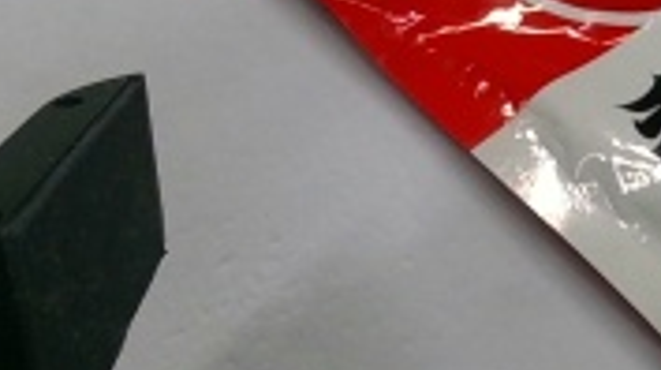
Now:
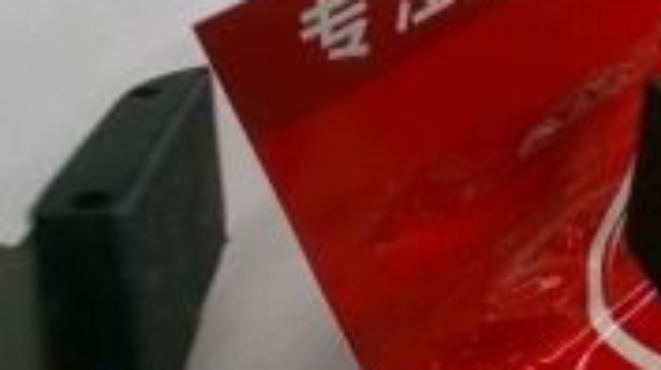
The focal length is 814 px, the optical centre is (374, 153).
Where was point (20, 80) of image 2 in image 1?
out of view
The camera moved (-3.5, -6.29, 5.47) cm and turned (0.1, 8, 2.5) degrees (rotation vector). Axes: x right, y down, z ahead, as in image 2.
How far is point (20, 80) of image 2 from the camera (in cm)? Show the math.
Same point in image 1: out of view, so can't triangulate
Depth ≈ 13.2 cm
